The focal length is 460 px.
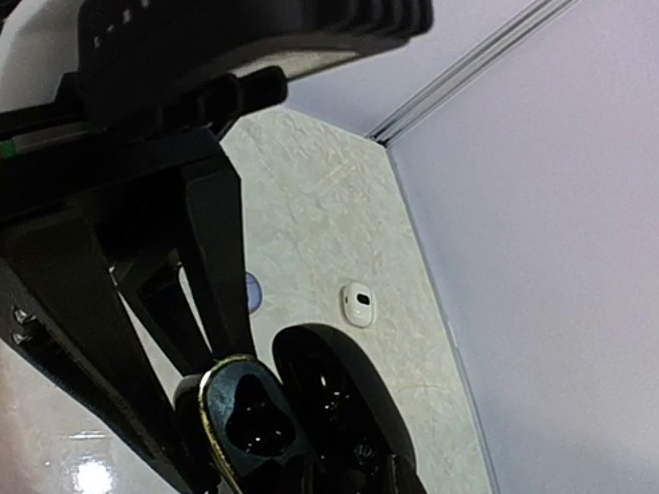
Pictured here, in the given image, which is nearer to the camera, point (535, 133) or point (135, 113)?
point (135, 113)

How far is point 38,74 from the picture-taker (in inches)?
3.10

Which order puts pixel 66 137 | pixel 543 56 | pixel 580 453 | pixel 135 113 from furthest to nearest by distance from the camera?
1. pixel 543 56
2. pixel 580 453
3. pixel 66 137
4. pixel 135 113

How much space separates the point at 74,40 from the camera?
2.97 inches

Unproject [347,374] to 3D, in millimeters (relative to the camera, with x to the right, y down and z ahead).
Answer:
(4, 29, 100)

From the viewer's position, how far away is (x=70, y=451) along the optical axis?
27.4cm

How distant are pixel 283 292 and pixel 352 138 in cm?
35.1

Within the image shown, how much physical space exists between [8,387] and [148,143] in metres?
0.276

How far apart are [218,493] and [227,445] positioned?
2.2cm

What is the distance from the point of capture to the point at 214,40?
0.156ft

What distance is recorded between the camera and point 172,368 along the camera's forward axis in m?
0.364

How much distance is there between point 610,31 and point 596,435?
577 millimetres

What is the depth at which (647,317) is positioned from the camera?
0.473 meters

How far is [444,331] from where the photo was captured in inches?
25.76

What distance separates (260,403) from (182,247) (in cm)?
4.4

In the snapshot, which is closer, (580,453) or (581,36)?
(580,453)

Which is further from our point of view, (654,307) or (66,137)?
(654,307)

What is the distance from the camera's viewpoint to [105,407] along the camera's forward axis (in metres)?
0.108

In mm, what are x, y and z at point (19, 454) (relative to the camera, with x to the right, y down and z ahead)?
(-219, 146, 247)

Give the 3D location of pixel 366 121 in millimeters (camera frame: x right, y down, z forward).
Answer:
(67, -230, 812)

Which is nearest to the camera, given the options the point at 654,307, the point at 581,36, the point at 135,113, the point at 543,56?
the point at 135,113

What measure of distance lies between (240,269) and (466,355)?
2.027 feet

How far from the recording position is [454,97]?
2.441ft
